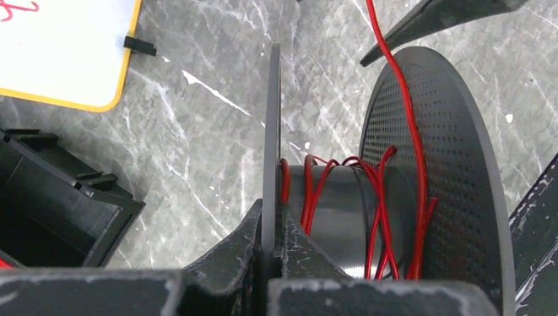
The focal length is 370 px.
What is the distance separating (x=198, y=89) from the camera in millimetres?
449

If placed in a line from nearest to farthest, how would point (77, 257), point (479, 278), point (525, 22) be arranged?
point (479, 278)
point (525, 22)
point (77, 257)

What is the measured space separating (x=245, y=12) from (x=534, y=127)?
1.226 ft

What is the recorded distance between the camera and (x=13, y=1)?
338mm

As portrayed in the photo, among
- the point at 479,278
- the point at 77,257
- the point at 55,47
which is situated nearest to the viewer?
the point at 479,278

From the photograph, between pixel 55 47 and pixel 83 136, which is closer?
pixel 55 47

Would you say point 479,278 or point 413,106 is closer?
point 479,278

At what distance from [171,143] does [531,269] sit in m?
0.472

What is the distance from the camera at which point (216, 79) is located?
1.467ft

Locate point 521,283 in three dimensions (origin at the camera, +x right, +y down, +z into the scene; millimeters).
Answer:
(302, 156, 437)

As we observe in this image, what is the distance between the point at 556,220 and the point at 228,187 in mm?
405

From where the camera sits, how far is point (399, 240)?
15.0cm

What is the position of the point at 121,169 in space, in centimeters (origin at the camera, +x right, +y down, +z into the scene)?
(-19.8, 1.4, 46.3)

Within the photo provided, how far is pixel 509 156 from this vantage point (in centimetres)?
42.9

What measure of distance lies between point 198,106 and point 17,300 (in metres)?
0.431

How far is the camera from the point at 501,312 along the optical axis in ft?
0.312

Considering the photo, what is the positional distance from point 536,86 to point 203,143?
1.331 feet

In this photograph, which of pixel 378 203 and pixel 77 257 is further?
pixel 77 257

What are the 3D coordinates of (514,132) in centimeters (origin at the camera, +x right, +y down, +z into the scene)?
(28.4, -3.1, 42.6)

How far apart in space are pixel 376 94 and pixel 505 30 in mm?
311

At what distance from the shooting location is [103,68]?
41.1 cm

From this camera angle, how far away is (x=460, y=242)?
0.386 feet

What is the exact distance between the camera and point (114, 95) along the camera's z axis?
427 mm
